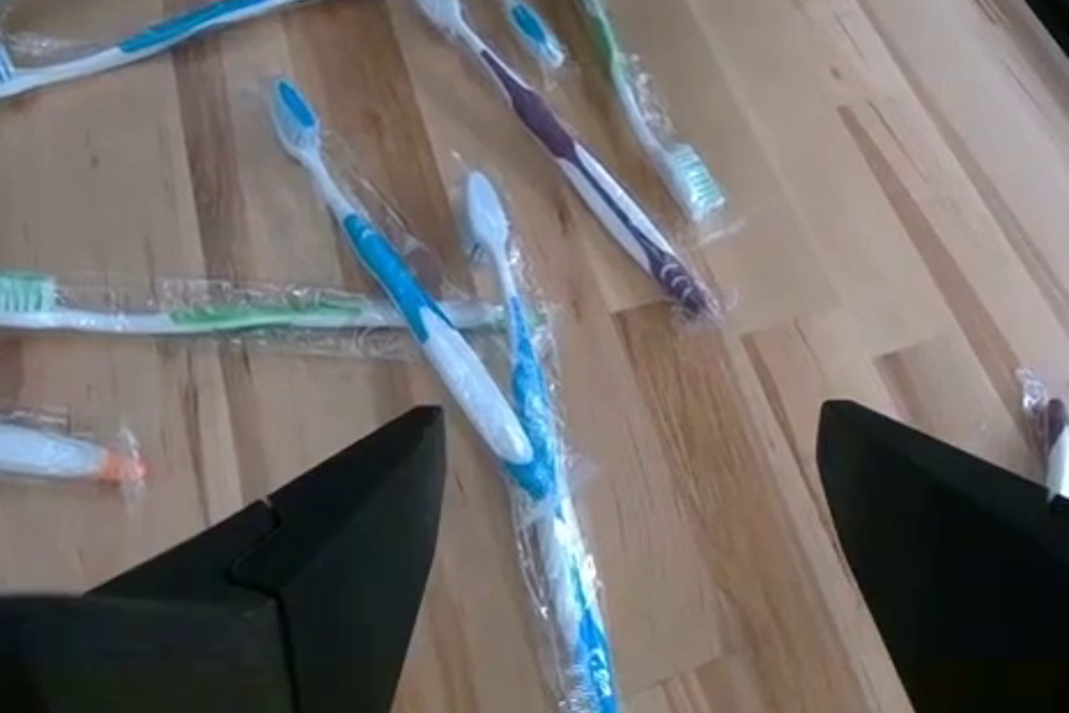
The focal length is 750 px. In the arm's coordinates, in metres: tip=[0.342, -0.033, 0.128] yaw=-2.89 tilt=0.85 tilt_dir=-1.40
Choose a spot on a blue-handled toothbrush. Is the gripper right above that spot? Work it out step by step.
Blue-handled toothbrush: at (486, 224)
Going straight down, the gripper lands at: (571, 566)
Gap right in the image ~ -0.032 m
Gap up in the image ~ 0.116 m
Image right, in the arm's axes = (cos(yaw), sin(yaw)) = (cos(-2.89), sin(-2.89)) = (-0.969, -0.249)
Image up, in the arm's axes = (-sin(yaw), cos(yaw)) = (0.249, -0.969)
Move = gap right * image right + gap up * image up = -0.032 * (-0.969, -0.249) + 0.116 * (0.249, -0.969) = (0.060, -0.104) m
Target = tip + move = (0.342, -0.033) + (0.060, -0.104) = (0.402, -0.137) m
Distance to move = sqrt(0.060**2 + (-0.104)**2) = 0.120 m
Lined up (within 0.02 m)? 0.120 >= 0.02, so no
